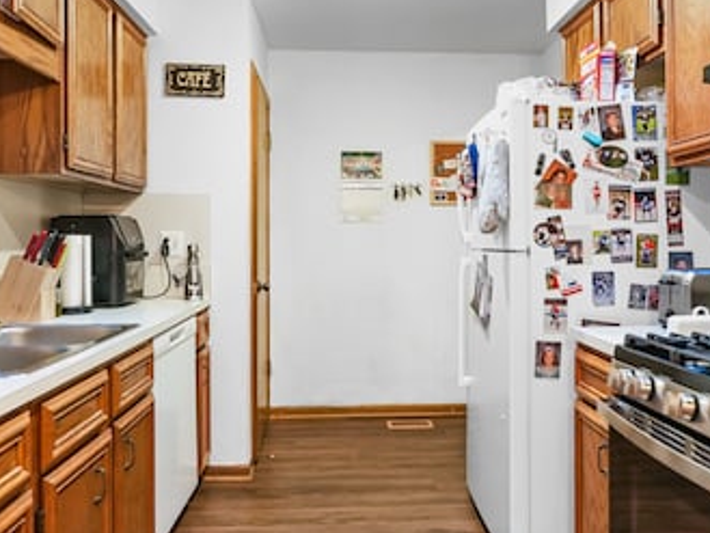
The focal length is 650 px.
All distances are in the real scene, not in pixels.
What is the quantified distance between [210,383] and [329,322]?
121 cm

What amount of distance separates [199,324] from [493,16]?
2.23 meters

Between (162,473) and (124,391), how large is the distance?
54cm

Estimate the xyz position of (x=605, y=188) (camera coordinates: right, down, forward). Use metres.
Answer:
(0.81, -0.25, 2.08)

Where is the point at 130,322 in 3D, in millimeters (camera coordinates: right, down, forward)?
(-769, 187, 2262)

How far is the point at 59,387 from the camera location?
1.48 metres

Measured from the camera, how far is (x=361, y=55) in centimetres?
413

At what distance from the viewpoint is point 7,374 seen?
1.41m

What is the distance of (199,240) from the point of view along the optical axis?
10.4 feet

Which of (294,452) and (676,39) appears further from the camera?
(294,452)

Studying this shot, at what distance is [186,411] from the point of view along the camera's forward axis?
2660mm

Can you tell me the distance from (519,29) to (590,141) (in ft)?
6.17

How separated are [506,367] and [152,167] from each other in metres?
1.94

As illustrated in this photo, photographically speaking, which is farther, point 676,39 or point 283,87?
point 283,87

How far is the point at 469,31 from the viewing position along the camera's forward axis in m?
3.72

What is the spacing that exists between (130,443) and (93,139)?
3.85 feet

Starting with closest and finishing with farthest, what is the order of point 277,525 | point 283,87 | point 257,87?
point 277,525
point 257,87
point 283,87

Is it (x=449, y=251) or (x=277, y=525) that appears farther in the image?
(x=449, y=251)

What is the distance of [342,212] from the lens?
4194 millimetres

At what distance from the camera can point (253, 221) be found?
3.25 meters

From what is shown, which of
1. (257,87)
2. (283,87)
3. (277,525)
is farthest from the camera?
(283,87)

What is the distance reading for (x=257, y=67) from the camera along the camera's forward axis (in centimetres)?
349

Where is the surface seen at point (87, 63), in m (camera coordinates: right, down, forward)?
(-1.00, -0.76, 2.40)
